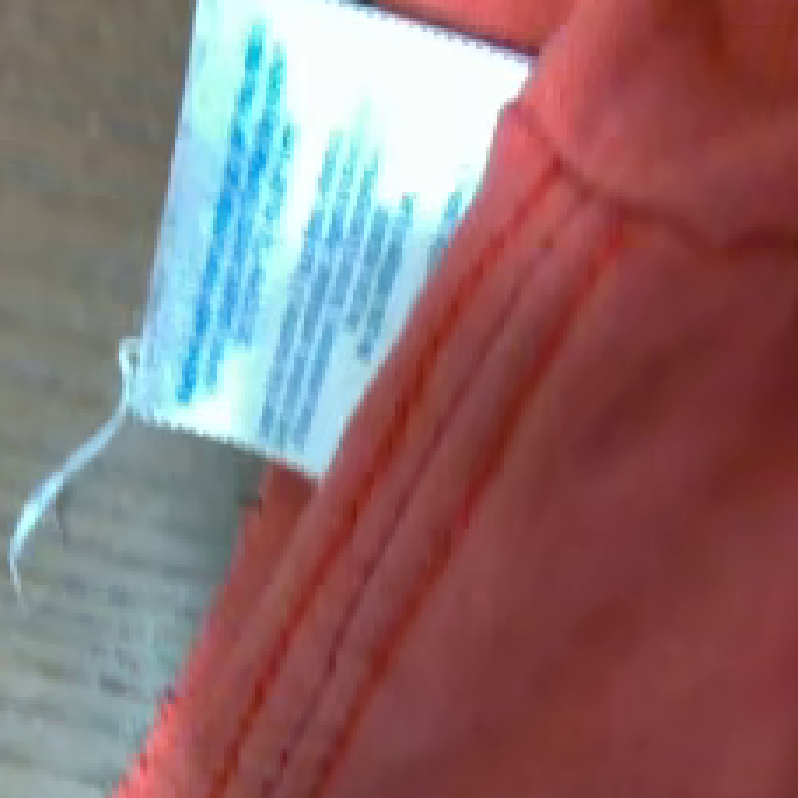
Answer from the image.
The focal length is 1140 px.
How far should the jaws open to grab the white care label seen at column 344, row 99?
roughly 0.8 inches
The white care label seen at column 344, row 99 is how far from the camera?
roughly 3.1 inches
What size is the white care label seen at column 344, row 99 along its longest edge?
roughly 1.3 inches
